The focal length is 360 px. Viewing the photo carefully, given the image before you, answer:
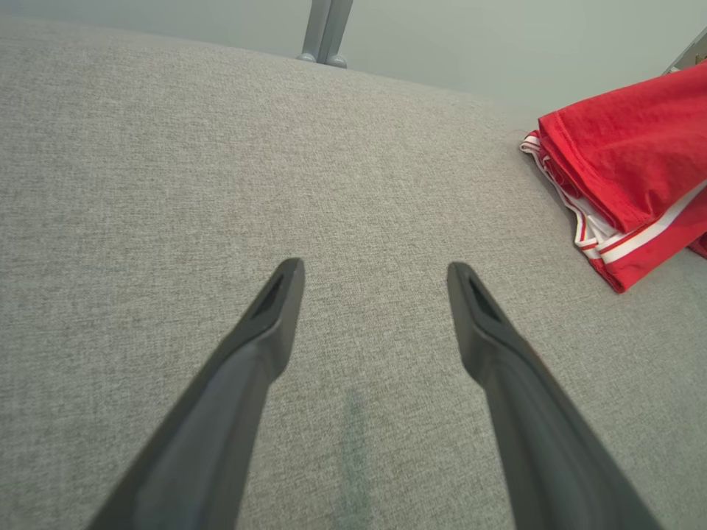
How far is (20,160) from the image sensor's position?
0.16 m

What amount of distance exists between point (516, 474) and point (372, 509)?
92 millimetres

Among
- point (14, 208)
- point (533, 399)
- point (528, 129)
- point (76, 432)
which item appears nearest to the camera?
point (533, 399)

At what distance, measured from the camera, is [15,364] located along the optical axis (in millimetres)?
121

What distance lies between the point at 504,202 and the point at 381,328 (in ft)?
0.53

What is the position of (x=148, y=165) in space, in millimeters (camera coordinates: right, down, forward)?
(-104, -51, 184)

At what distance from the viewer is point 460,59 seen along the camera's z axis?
67.7cm

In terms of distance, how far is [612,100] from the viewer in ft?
0.96

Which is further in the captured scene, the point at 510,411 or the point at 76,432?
the point at 76,432

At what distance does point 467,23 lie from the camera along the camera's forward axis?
62.1 centimetres

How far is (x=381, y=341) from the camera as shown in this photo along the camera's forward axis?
0.563 ft

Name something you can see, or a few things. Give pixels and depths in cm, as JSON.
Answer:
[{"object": "garment", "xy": [659, 163], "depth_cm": 27.2}]

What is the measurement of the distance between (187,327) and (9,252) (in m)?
0.07

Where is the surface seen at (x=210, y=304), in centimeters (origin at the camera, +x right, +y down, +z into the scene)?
(-6.0, 1.7, 15.4)

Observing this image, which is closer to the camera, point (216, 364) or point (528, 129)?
point (216, 364)

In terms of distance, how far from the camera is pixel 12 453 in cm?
10.9

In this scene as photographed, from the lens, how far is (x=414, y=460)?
0.15 m

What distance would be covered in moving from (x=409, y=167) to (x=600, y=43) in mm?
791
